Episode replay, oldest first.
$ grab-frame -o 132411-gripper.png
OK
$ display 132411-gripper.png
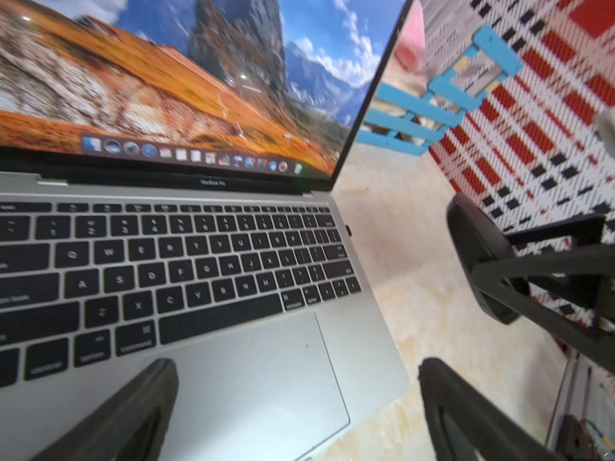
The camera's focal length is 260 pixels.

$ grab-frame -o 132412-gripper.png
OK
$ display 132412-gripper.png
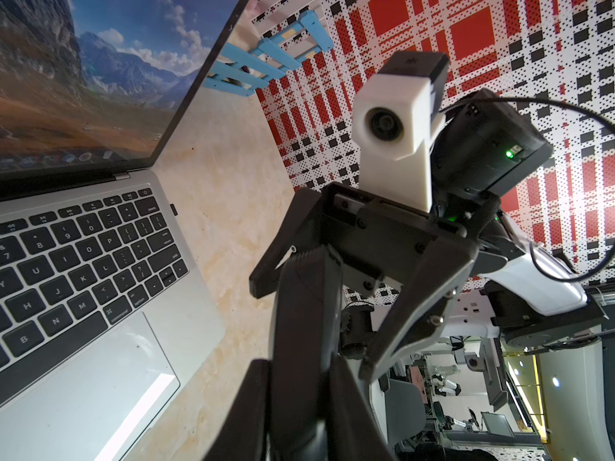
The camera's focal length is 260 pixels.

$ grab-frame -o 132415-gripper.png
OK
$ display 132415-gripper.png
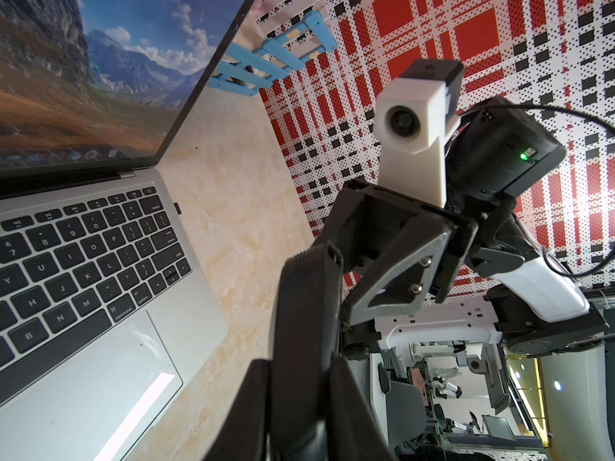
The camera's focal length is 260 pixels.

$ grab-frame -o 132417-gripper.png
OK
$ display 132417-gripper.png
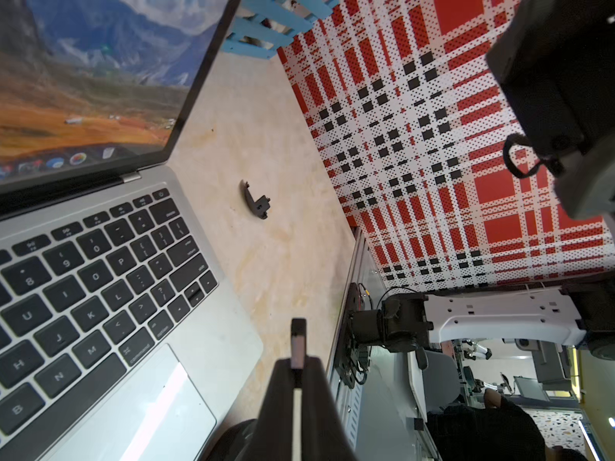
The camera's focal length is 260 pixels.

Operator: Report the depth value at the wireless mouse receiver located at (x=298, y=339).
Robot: Roughly 9.5cm.
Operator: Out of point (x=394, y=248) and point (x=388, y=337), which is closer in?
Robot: Point (x=388, y=337) is nearer the lens.
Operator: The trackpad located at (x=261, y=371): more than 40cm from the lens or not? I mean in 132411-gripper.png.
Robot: no
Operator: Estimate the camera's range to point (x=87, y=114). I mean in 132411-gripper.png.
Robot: It's about 15.9cm away.
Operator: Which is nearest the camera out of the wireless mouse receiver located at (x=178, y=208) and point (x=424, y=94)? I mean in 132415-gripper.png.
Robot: Point (x=424, y=94), it seems.
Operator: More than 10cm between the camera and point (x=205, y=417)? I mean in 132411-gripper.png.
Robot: yes
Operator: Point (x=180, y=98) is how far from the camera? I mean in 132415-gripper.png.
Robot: Maybe 23.3cm.
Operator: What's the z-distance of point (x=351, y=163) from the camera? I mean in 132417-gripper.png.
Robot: Maybe 67.7cm.
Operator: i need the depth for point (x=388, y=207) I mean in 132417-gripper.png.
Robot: Approximately 71.3cm.
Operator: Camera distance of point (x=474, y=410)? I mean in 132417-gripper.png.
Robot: 235.4cm or so.
